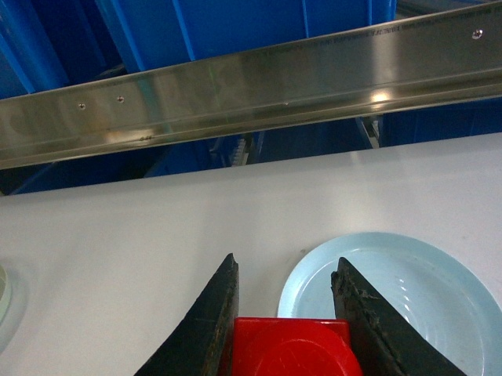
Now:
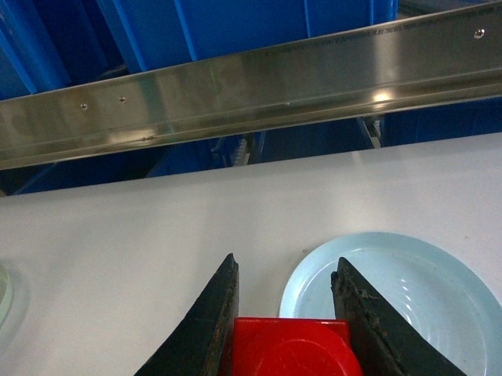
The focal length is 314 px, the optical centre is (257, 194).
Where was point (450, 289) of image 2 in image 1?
[448, 289]
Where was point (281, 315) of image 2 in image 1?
[279, 314]
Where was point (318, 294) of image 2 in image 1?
[317, 294]
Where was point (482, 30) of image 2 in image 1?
[480, 31]
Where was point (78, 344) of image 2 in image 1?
[76, 344]
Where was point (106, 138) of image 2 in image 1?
[104, 138]
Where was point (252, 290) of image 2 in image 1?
[250, 290]
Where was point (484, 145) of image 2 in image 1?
[482, 145]
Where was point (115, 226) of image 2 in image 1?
[114, 226]
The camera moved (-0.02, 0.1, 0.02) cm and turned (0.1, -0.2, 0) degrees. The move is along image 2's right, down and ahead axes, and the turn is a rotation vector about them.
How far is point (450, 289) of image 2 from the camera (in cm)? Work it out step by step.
Same point in image 1: (448, 289)
Lens distortion: small
Corrected for the turn = (448, 289) rotated by (-0.1, 0.2, 0) degrees = (450, 290)
Shift in y = 290 - 289 = 1 px, too small to triangulate
Estimated depth: about 28.3 cm
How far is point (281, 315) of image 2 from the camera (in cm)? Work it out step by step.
Same point in image 1: (279, 314)
Lens distortion: small
Corrected for the turn = (279, 314) rotated by (-0.1, 0.2, 0) degrees = (280, 315)
Shift in x = 280 - 281 = -1 px, too small to triangulate
Estimated depth: about 28.7 cm
